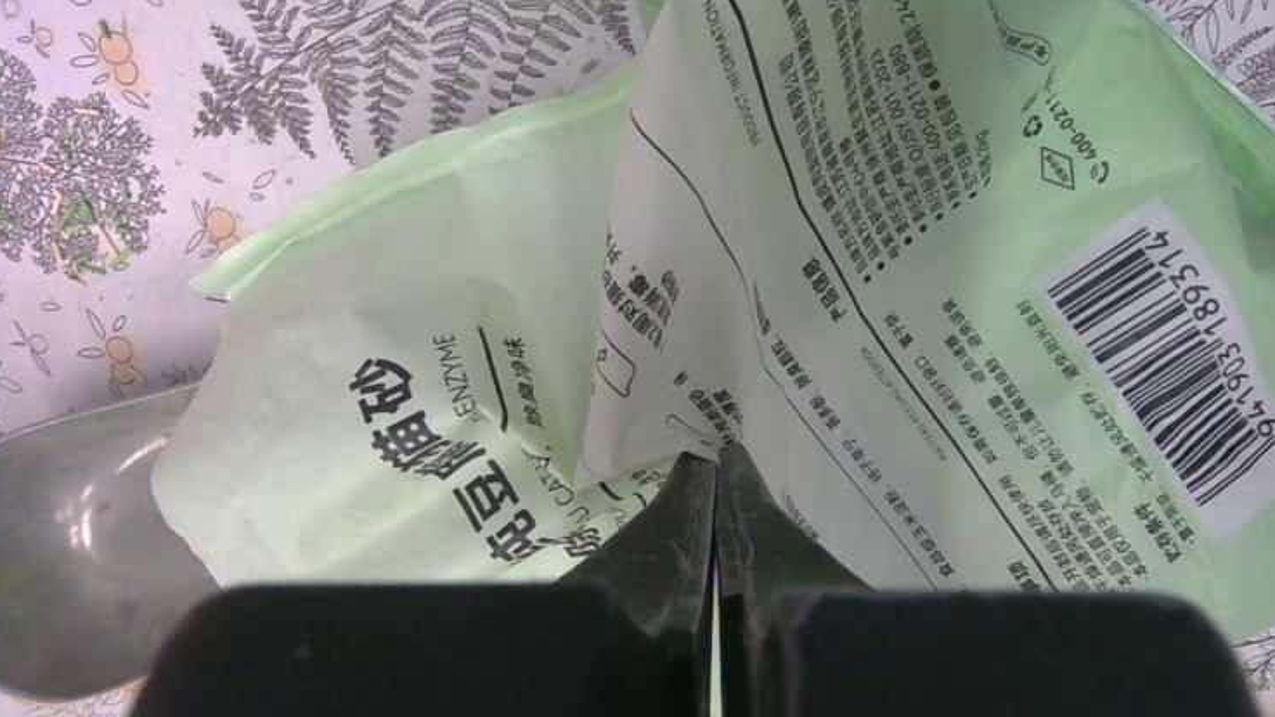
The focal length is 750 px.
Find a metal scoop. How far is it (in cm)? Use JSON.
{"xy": [96, 577], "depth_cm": 23.6}
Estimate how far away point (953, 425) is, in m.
0.178
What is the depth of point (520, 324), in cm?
17.1
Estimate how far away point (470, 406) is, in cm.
16.1
